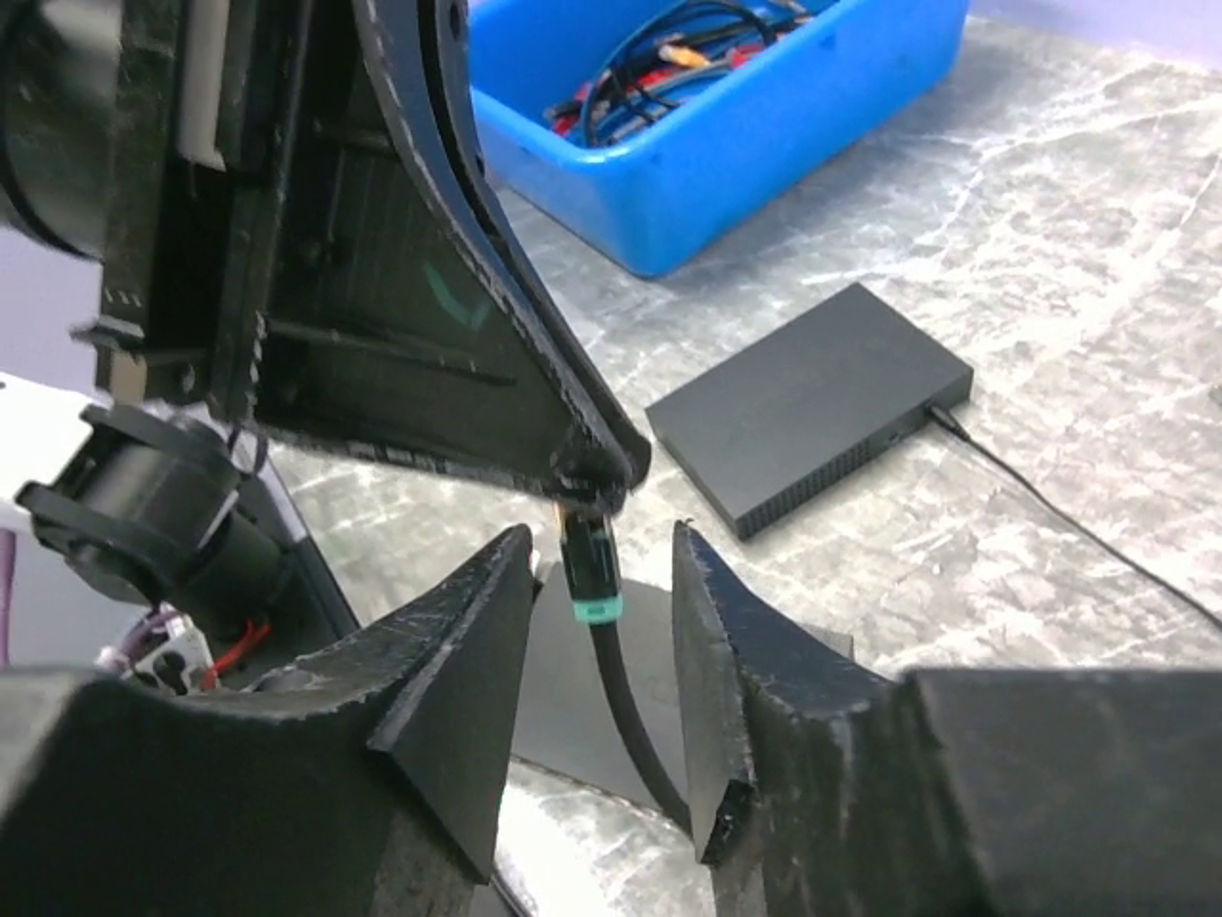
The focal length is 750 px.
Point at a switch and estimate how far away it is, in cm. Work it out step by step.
Pixel: (810, 402)
Endpoints: (692, 476), (923, 331)
Apparent span = sqrt((923 - 692)^2 + (476 - 331)^2) = 273 px
True span ≈ 15.9 cm
Distance from the camera = focal length * true span / apparent span = 750 * 15.9 / 273 = 43.7 cm
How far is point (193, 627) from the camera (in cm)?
46.5
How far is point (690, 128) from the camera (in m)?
0.45
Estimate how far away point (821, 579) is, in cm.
38.7
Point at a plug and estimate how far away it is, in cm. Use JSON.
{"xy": [594, 564], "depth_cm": 17.7}
